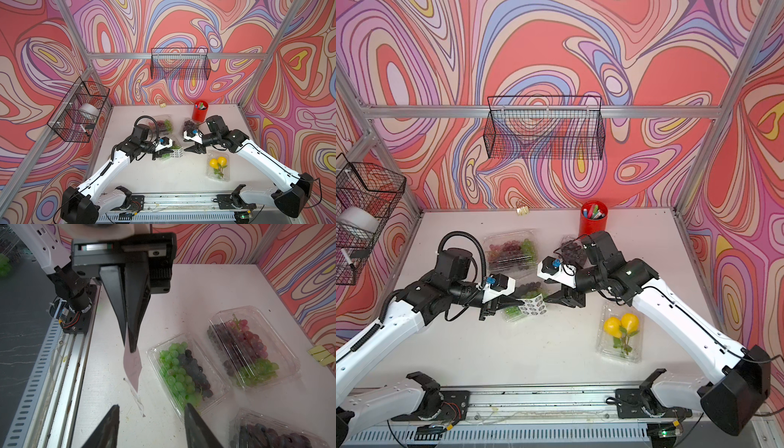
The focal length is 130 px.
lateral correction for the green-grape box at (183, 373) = right
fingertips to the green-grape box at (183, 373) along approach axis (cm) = 18
